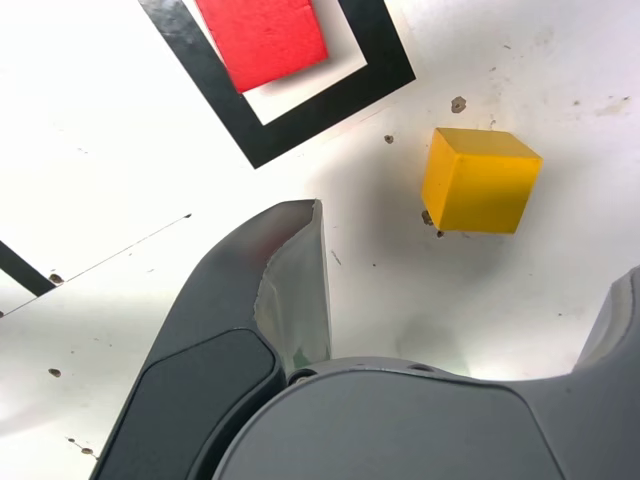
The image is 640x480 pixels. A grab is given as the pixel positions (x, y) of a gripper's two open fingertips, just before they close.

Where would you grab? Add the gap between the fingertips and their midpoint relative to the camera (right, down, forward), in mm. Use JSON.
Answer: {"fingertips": [[413, 215], [531, 123]], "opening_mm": 72, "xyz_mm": [78, -35, 200]}

